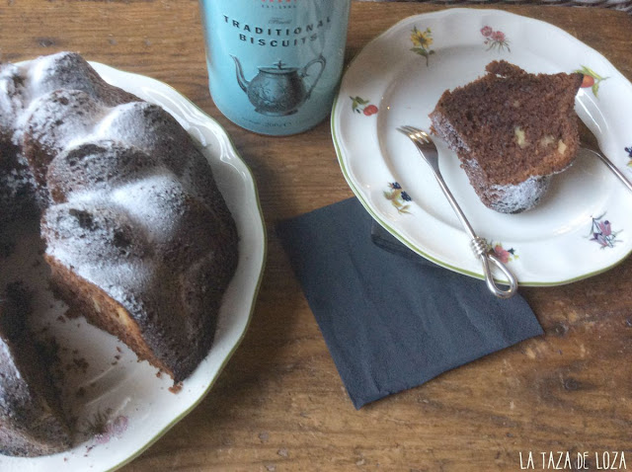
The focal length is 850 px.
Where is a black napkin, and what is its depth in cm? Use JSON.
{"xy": [392, 303], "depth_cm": 49.3}
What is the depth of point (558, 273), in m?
0.483
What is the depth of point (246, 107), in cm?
51.7
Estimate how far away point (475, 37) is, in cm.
57.2
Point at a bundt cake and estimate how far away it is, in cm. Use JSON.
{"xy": [511, 131], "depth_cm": 52.4}
